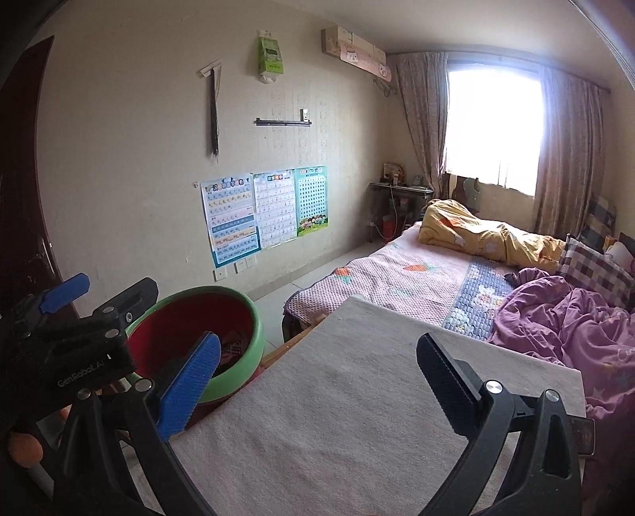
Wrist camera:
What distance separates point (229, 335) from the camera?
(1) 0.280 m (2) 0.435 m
(2)
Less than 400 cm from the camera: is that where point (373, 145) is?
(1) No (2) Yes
(2)
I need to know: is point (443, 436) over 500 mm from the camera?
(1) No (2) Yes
(1)
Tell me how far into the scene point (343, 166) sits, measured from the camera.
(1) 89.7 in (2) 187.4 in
(1)
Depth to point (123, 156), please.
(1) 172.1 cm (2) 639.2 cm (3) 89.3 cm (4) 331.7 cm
(3)
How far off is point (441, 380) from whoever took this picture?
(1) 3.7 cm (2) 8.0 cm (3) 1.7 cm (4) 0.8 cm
(2)
